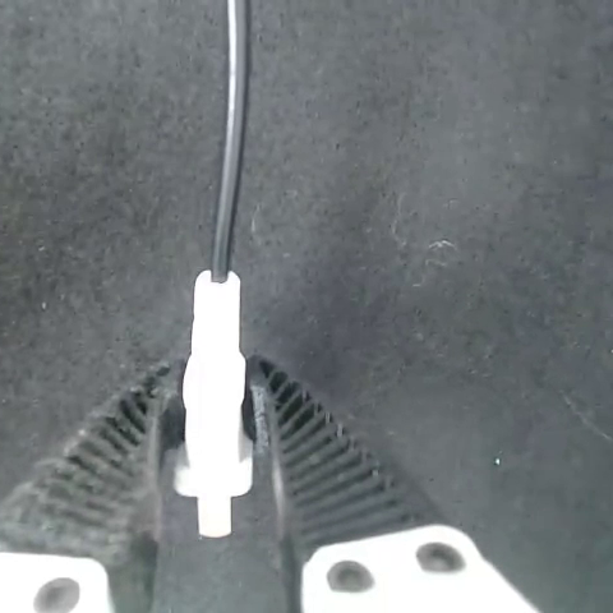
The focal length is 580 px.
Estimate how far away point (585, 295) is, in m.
0.150
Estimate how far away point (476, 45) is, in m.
0.142
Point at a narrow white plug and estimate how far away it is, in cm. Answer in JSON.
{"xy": [212, 473], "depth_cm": 11.8}
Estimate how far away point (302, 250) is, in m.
0.148
